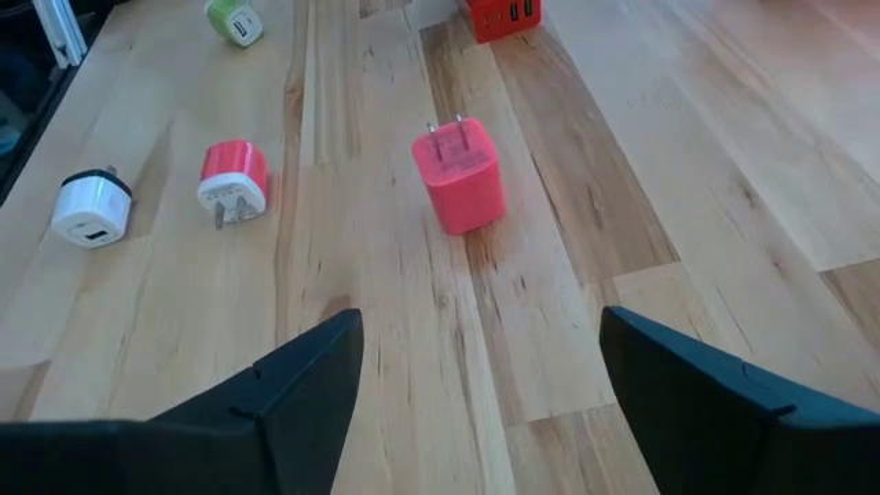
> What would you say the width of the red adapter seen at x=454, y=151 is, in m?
Approximately 0.032 m.
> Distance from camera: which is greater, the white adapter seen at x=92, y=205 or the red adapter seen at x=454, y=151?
The white adapter.
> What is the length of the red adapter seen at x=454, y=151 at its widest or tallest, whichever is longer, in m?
Approximately 0.048 m.
